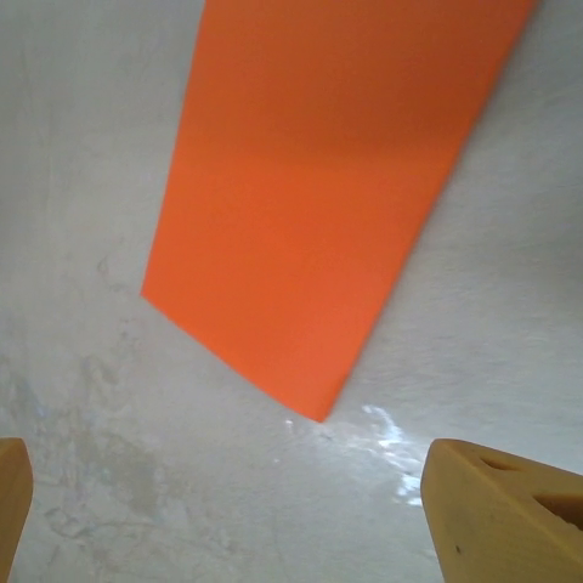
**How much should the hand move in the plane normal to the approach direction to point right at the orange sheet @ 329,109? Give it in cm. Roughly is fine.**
3cm right, 6cm up

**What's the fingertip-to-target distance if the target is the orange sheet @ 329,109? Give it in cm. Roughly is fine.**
11cm

